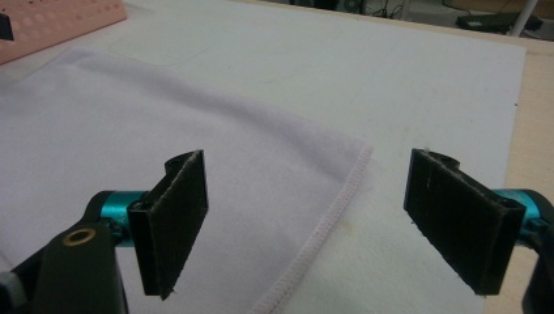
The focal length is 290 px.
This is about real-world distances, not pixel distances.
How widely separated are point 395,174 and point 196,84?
8.45 inches

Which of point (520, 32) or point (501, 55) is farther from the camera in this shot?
point (520, 32)

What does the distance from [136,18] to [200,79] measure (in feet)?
0.881

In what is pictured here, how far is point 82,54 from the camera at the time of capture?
37.6cm

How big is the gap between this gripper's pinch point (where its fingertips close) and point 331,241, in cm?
6.8

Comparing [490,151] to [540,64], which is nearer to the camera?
[490,151]

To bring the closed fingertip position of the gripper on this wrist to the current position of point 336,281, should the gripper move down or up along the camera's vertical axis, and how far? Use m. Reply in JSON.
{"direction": "down", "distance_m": 0.058}

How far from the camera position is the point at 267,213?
0.178m

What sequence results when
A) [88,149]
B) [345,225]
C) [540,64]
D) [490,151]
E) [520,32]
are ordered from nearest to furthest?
[345,225], [490,151], [88,149], [540,64], [520,32]

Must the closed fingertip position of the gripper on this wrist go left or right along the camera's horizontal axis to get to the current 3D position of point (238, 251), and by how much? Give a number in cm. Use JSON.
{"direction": "left", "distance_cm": 3.1}

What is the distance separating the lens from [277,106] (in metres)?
0.260

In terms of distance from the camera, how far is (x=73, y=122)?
26.6 centimetres

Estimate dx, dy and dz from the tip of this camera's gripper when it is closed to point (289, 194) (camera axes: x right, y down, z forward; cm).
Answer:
(0.0, 1.8, 7.6)

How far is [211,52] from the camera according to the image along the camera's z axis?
13.89 inches

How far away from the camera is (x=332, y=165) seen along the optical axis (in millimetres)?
203

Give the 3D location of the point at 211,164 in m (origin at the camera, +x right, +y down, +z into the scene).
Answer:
(-0.049, 0.006, 0.213)

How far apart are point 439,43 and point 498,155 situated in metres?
0.184

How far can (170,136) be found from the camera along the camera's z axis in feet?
0.788

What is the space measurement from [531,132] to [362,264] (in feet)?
0.584

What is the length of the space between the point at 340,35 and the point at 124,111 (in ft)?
0.876

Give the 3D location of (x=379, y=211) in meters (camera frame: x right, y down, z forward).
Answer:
(0.063, 0.033, 0.174)

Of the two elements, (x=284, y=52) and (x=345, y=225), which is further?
(x=284, y=52)

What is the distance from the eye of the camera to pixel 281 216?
0.577ft

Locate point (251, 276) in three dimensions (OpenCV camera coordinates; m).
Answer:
(-0.013, 0.064, 0.151)

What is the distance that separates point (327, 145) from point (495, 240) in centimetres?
15.7

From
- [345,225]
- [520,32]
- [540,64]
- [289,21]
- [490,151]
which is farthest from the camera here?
[520,32]

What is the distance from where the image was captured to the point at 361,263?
15.2cm
